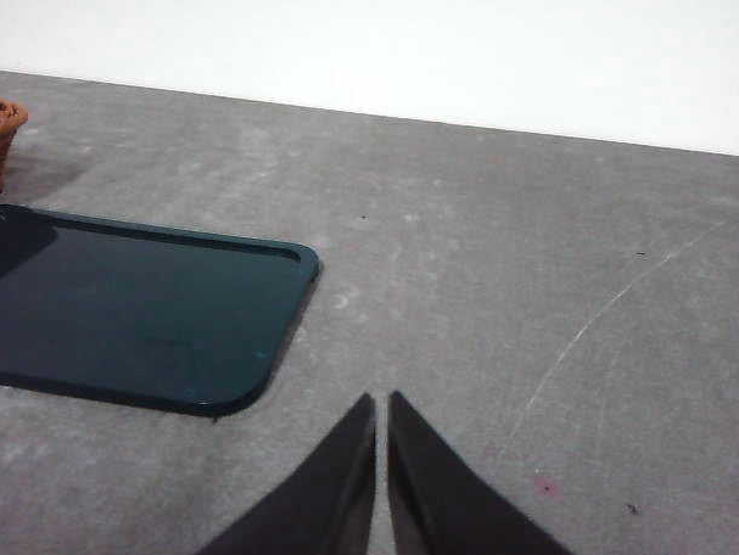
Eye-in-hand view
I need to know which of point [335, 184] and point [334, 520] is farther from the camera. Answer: Point [335, 184].
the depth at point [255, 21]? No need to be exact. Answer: Approximately 66 cm.
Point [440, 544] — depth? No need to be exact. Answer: Approximately 7 cm.
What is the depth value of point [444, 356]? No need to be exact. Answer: Approximately 32 cm.
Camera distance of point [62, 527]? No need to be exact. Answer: Approximately 22 cm.
